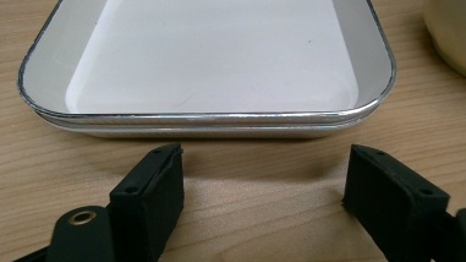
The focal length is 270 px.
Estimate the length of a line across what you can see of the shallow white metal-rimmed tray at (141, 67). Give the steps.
True size ≈ 15.0 cm
Edges: (21, 68), (394, 68)
Size in the image = 394 − 21 = 373 px
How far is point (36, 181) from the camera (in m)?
0.11
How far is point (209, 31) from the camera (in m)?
0.15
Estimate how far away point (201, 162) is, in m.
0.11
